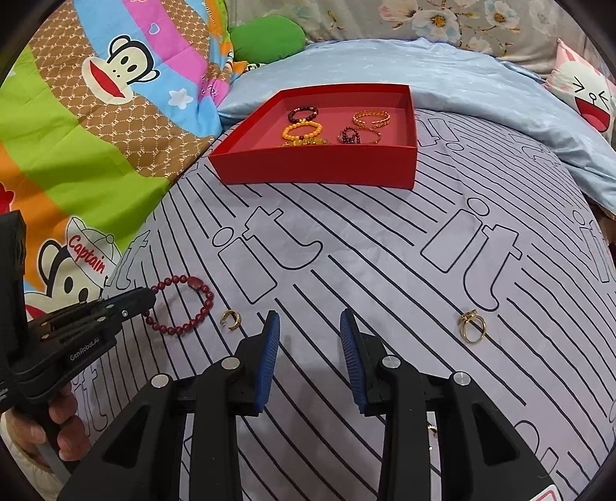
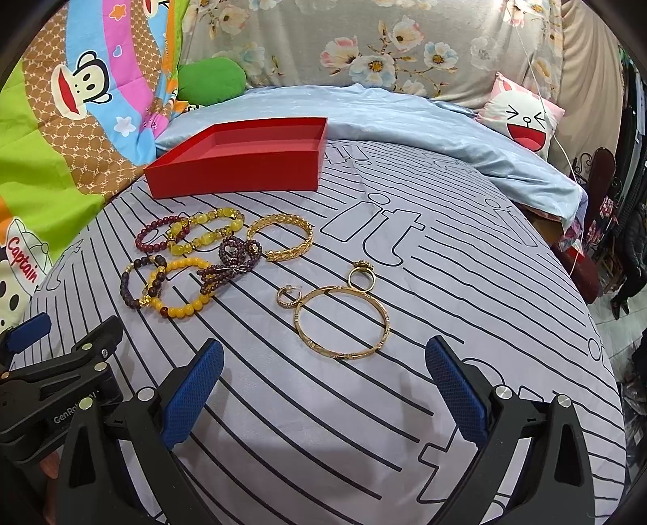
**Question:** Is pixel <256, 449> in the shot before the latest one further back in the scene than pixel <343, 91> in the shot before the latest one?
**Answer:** No

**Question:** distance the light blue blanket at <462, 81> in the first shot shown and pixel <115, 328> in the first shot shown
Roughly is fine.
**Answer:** Looks like 27 in.

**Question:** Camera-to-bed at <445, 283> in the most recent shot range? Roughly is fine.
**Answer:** Somewhere near 7 in.

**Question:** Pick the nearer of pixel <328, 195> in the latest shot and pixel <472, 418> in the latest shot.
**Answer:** Pixel <472, 418> in the latest shot, it seems.

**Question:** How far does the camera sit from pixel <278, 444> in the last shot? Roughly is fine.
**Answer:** 4 in.

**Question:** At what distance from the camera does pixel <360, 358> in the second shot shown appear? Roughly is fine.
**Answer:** 6 in.

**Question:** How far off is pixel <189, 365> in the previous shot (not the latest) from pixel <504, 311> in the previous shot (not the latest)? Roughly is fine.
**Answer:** approx 10 in

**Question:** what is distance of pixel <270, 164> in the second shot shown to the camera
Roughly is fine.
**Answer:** It's about 10 in away.

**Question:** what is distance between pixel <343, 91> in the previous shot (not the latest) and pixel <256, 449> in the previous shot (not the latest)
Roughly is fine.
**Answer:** Roughly 19 in in a straight line.

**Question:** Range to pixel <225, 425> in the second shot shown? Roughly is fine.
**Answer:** That's 4 in.

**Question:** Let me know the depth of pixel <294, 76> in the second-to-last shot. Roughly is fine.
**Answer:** Approximately 18 in.

